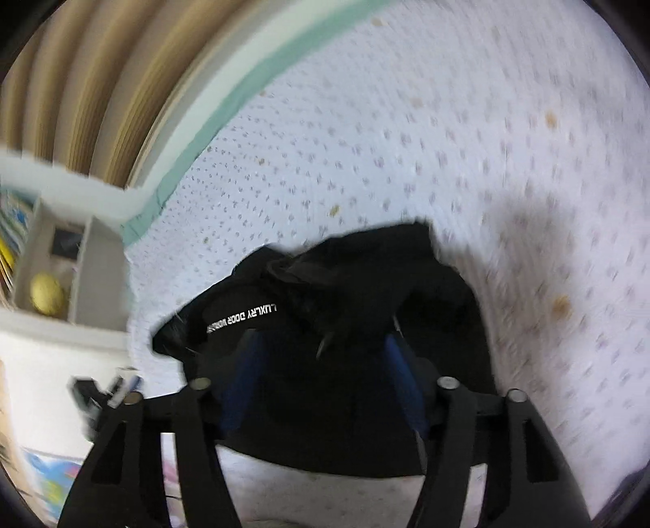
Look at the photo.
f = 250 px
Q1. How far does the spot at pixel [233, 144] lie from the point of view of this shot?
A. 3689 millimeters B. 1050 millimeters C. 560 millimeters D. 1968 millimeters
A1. C.

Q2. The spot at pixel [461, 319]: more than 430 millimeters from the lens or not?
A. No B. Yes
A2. A.

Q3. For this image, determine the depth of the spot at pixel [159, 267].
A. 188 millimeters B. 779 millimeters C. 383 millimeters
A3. B.

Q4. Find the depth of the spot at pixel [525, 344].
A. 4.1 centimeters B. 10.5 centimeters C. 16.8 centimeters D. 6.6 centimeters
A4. C.

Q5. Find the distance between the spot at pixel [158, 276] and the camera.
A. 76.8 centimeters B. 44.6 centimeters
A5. A.

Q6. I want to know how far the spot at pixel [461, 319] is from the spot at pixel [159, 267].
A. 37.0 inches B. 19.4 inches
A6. A.

